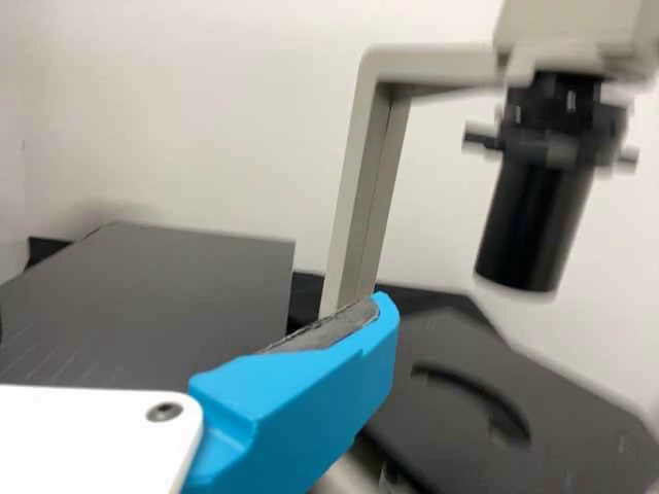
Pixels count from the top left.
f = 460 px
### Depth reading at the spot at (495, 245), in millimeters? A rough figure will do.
271 mm

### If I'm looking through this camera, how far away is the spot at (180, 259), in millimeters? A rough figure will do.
600 mm

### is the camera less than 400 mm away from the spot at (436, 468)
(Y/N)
Y

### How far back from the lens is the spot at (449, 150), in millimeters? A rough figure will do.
1010 mm

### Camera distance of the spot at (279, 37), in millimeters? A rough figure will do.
926 mm

